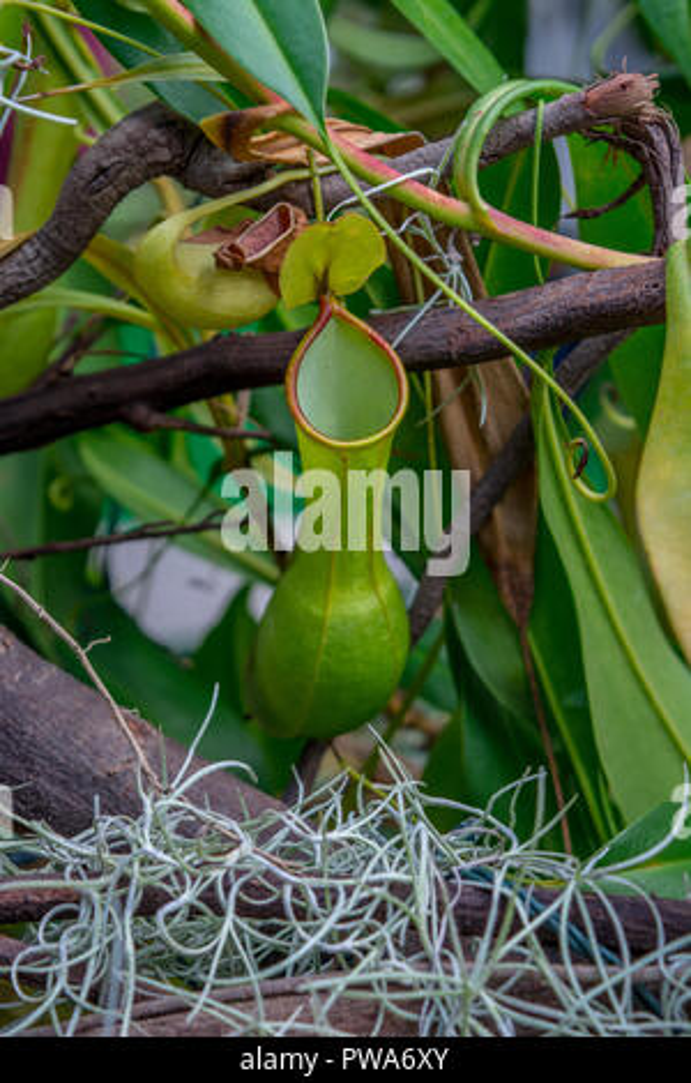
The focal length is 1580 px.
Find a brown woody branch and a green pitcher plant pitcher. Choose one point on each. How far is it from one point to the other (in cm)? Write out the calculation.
Brown woody branch: at (510, 471), depth: about 54.0 cm
Green pitcher plant pitcher: at (346, 567), depth: about 48.8 cm
Gap across the image: about 6.5 cm
Depth gap = 54.0 - 48.8 = 5.2 cm
Total distance = sqrt(gap across the image^2 + depth gap^2) = sqrt(6.5^2 + 5.2^2) = 8.3 cm
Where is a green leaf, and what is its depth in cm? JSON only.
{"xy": [565, 678], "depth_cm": 53.5}
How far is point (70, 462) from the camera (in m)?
0.692
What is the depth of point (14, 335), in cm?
55.4
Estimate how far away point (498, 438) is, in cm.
54.6
